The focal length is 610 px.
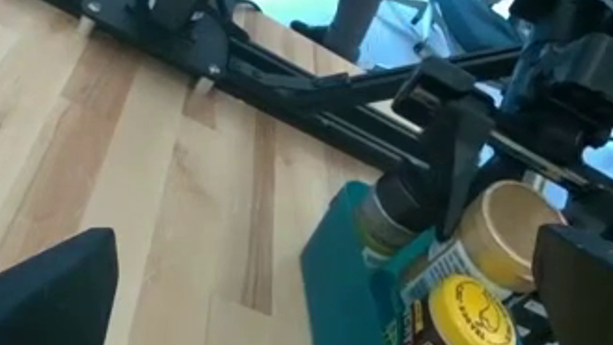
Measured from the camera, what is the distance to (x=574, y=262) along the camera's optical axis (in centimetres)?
9.7

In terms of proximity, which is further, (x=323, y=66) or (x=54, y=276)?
(x=323, y=66)

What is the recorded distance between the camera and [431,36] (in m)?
3.20

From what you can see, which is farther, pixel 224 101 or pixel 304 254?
pixel 224 101

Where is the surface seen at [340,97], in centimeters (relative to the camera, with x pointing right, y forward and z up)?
(2.9, 54.0, 6.7)

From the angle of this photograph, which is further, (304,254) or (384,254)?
(304,254)

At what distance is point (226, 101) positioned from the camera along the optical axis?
52.2 cm

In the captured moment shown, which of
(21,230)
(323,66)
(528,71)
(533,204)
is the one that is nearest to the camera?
(21,230)

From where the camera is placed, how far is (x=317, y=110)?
551mm

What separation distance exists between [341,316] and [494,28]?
232.6 centimetres

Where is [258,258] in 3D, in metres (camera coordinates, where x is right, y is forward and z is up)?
(-0.034, 0.417, -0.059)

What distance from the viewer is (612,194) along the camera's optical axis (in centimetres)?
36.9

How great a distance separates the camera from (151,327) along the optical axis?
0.33 m

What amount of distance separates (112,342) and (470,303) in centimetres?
18.8

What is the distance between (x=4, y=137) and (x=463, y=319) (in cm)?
28.4

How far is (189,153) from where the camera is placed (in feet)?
1.47

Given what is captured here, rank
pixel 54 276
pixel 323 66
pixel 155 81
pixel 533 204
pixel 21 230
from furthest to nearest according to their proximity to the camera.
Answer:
pixel 323 66
pixel 155 81
pixel 533 204
pixel 21 230
pixel 54 276

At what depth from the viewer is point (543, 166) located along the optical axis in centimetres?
38.2

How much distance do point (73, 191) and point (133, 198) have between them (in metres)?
0.04

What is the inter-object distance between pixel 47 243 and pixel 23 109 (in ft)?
0.34

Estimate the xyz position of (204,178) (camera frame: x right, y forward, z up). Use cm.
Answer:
(-7.5, 44.0, -0.4)

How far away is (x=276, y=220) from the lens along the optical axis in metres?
0.46

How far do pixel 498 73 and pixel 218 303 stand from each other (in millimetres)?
306
